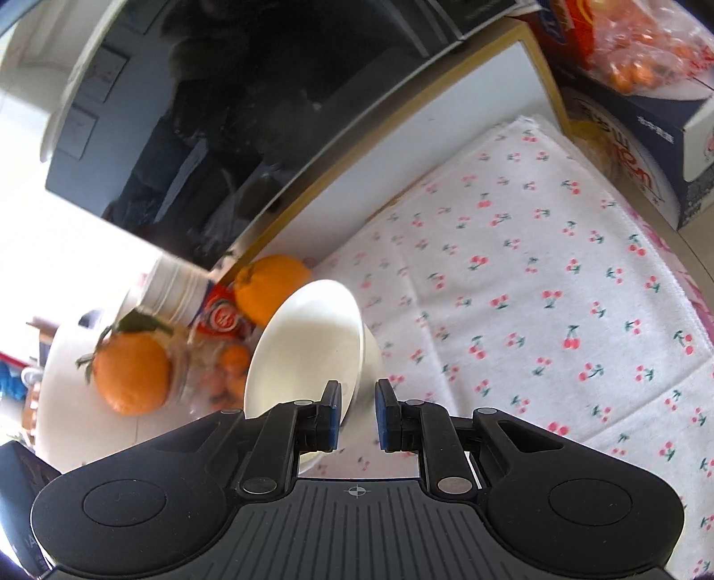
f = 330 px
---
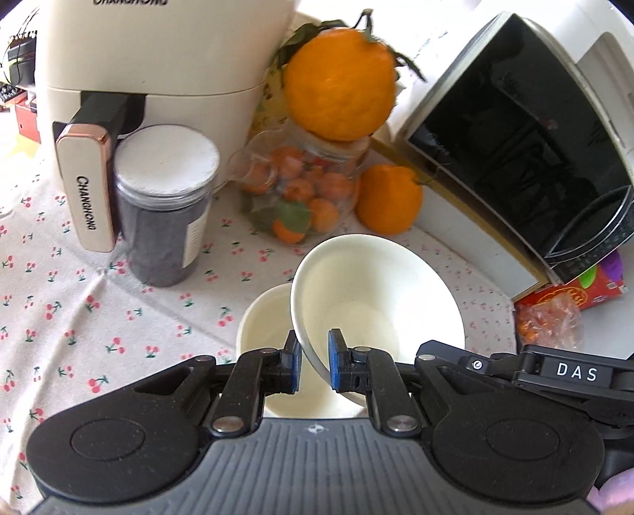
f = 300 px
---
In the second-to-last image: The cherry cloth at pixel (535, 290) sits twenty-three centimetres from the camera.
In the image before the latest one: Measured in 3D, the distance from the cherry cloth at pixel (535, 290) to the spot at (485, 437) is twenty centimetres.
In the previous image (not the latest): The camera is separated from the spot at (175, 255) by thirty-four centimetres.
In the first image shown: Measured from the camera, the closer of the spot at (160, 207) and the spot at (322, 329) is the spot at (322, 329).
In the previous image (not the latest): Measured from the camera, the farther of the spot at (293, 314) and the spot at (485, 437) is the spot at (293, 314).
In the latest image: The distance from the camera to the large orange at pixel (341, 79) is eighteen centimetres.
